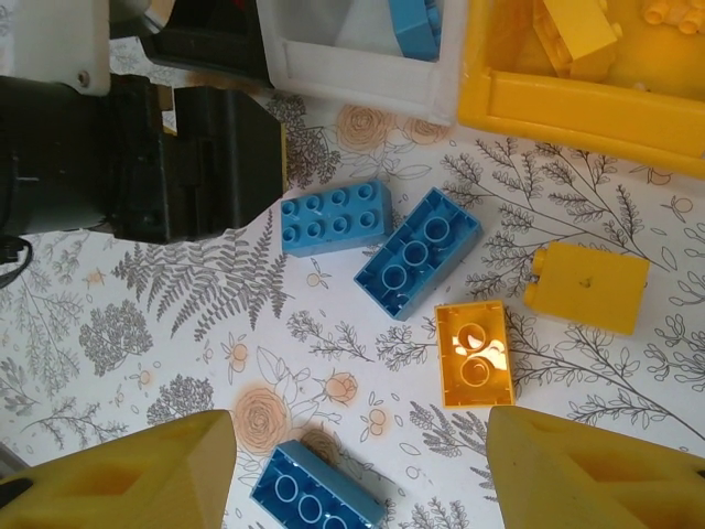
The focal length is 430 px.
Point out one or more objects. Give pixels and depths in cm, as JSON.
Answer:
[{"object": "orange-yellow brick", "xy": [474, 353], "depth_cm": 20.1}, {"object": "darker blue brick", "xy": [419, 251], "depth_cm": 22.5}, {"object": "yellow bin", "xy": [584, 105], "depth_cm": 18.2}, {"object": "light-blue brick", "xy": [336, 216], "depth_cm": 24.0}]

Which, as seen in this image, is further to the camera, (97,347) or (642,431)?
(97,347)

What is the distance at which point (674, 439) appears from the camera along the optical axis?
7.15 inches

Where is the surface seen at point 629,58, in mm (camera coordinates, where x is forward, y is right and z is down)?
(215, 138, -104)

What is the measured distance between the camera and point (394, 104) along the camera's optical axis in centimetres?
22.8

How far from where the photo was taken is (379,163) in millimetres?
260

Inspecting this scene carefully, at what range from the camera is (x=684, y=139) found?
6.65 inches

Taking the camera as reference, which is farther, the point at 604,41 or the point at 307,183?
the point at 307,183

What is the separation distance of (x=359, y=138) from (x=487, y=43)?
0.330ft

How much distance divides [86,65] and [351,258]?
0.15 metres

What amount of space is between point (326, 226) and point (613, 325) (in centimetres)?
14.7

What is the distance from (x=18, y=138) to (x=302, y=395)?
0.594 feet

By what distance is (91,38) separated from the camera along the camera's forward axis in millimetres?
153

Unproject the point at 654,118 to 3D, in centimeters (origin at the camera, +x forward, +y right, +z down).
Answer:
(17.1, 12.0, -5.9)

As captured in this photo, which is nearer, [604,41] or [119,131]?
[119,131]

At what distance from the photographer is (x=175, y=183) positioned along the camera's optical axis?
16.2 centimetres

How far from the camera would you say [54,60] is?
0.529 feet

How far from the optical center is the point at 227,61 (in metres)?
0.28
